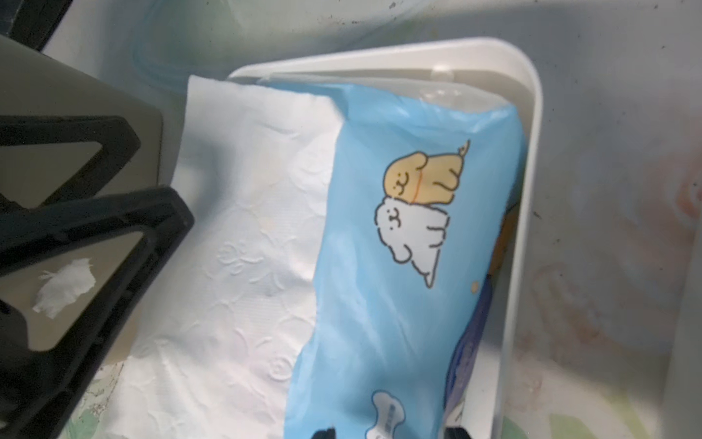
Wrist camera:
Prompt: What depth does the camera see the white sheet located at (250, 280) at? I need it in m.
Response: 0.126

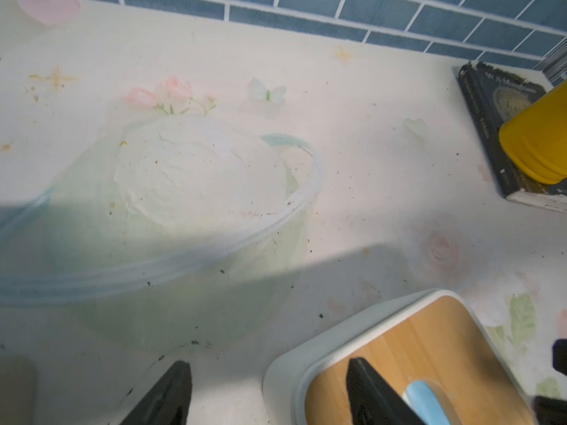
Prompt: What depth does the camera see the lid located at (416, 350) at? I need it in m.
Response: 0.125

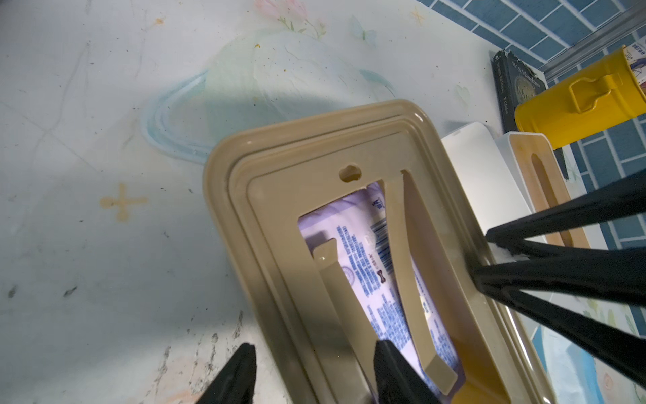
Prompt: What depth does the camera see the purple tissue paper pack located at (353, 251) at? I need it in m.
Response: 0.126

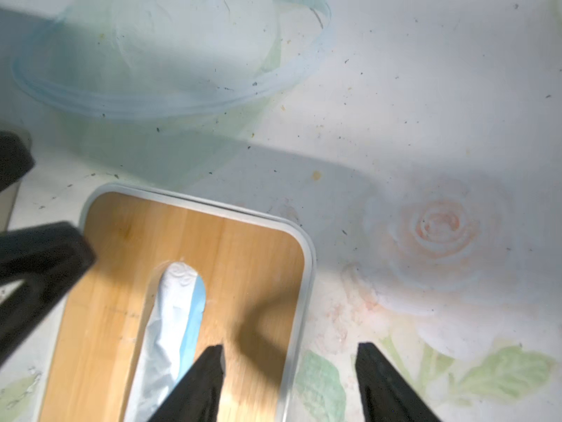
Prompt: What depth does the camera see pixel (473, 16) at? I need it in m.
Response: 0.169

